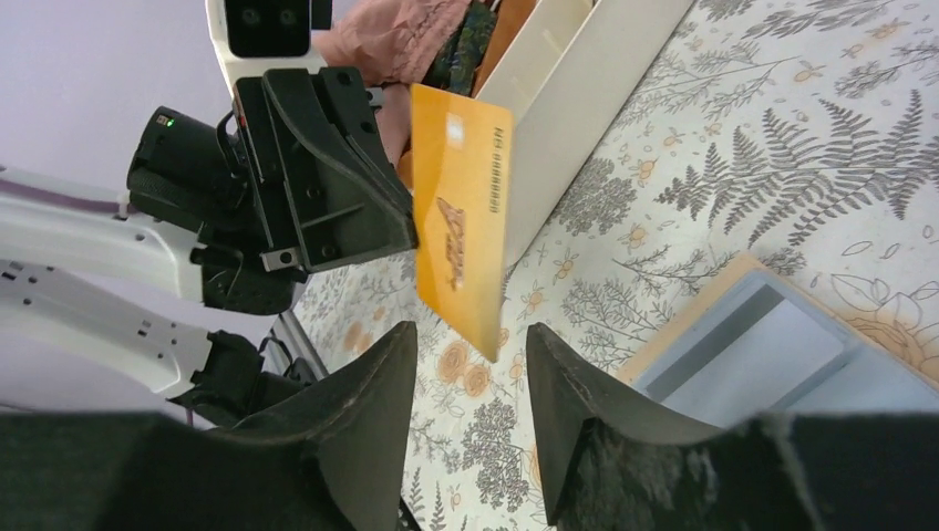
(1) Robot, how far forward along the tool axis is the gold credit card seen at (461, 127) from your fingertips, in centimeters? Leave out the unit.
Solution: 4.4
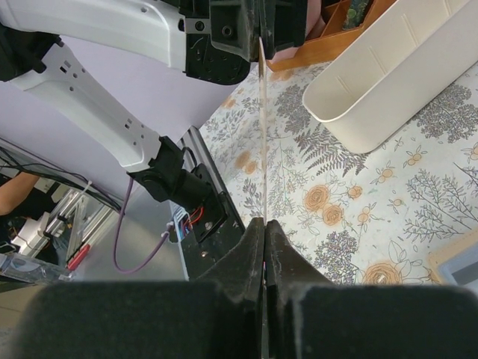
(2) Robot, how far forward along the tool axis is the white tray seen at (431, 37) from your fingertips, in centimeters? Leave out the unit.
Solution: 24.8
